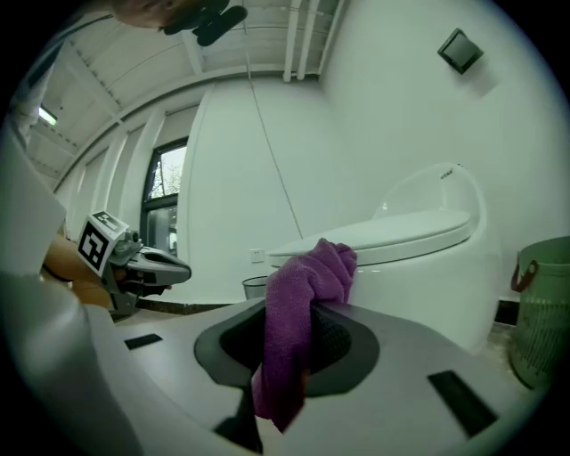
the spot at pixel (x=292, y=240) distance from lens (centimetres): 95.8
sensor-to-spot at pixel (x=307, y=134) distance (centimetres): 112.4
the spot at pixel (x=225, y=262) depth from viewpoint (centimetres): 90.5
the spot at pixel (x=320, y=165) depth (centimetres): 107.2
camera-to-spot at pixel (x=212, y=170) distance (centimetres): 100.6
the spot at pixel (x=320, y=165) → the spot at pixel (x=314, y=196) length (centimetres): 30.4
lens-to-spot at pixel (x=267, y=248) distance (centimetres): 93.8
